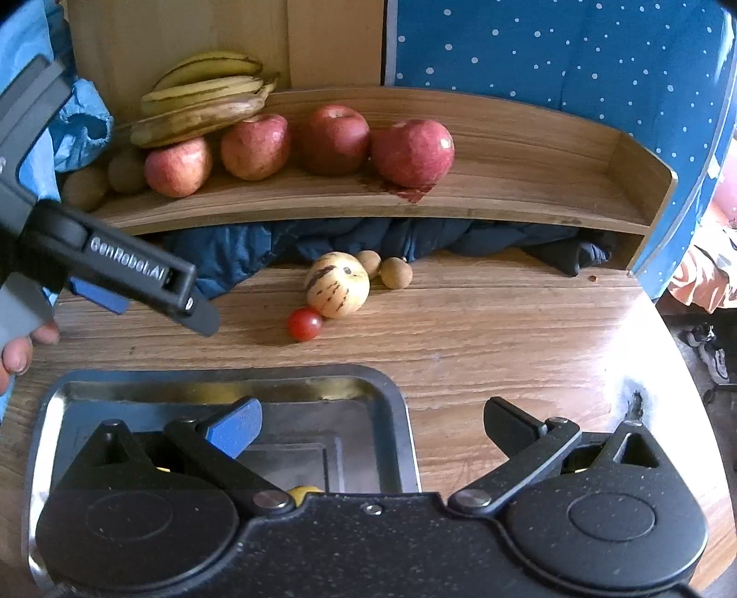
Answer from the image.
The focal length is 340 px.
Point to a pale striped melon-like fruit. x=337, y=285
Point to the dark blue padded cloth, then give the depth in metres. x=221, y=258, 0.275 metres
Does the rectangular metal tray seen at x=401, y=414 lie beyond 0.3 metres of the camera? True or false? false
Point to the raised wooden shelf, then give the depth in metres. x=507, y=203, 0.276 metres
